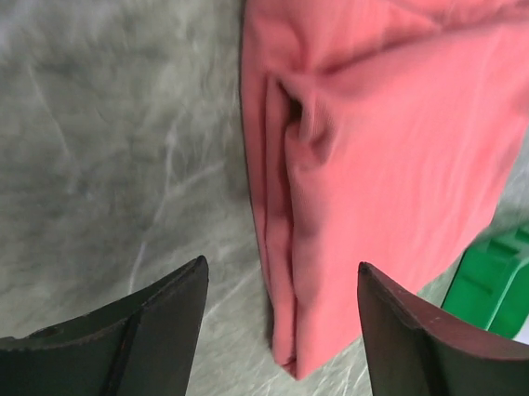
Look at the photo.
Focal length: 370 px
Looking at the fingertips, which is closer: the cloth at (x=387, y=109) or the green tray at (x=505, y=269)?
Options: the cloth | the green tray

the cloth

